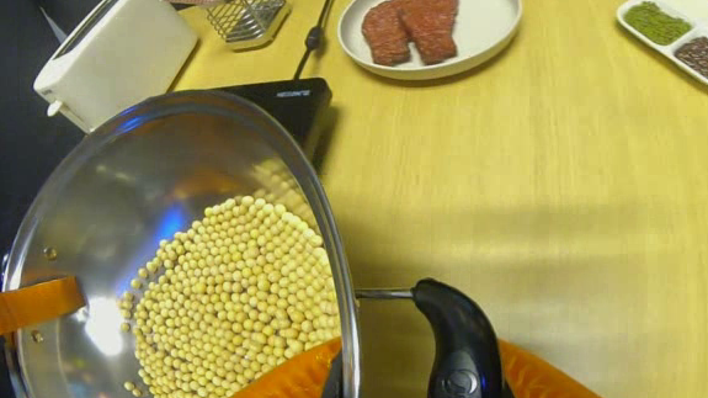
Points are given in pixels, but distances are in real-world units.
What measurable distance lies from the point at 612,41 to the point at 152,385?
53.1cm

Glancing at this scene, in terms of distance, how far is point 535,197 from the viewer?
28.6 cm

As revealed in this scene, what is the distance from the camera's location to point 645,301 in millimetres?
213

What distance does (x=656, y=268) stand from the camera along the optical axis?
220mm

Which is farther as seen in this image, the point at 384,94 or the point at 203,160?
the point at 384,94

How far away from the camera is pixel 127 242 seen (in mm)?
240

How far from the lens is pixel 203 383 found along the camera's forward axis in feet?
0.62

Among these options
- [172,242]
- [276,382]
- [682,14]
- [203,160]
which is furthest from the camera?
[682,14]

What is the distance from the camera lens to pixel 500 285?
0.27 metres

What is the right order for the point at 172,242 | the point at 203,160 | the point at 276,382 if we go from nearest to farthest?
1. the point at 276,382
2. the point at 203,160
3. the point at 172,242

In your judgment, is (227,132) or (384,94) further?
(384,94)

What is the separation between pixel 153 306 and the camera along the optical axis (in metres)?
0.23

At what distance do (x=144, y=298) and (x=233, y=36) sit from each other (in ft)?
1.40

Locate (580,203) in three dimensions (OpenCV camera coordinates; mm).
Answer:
(172, 7, 267)

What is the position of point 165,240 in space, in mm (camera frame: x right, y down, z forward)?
(-125, 32, 239)

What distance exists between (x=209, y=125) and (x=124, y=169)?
8.4cm

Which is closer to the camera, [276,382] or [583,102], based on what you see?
[276,382]

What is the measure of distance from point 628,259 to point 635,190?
0.07m

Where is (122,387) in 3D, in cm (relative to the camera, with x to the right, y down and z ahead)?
(-16.2, 14.5, 20.7)

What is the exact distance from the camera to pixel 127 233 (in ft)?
0.78

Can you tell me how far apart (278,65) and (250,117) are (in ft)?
1.15

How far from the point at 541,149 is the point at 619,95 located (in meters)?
0.11

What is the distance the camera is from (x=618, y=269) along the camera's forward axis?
9.13 inches
